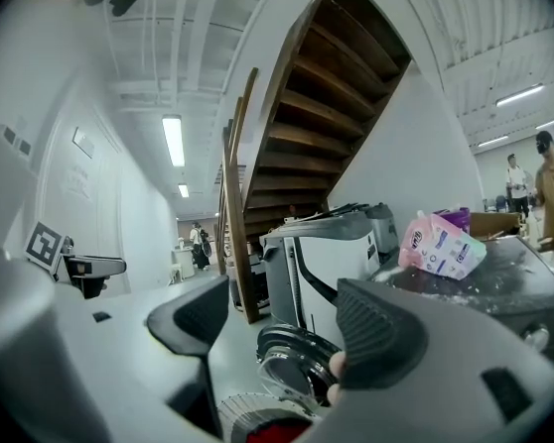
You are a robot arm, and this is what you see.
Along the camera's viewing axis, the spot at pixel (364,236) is 70 centimeters out.
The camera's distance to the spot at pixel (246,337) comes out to 133 centimeters.
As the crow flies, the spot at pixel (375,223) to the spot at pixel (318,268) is 77 centimeters.
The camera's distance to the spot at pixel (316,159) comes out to 156 centimeters.
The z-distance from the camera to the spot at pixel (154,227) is 264 centimeters.
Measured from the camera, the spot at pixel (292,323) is 83 centimeters away.
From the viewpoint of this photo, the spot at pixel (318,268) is 69 centimeters away.
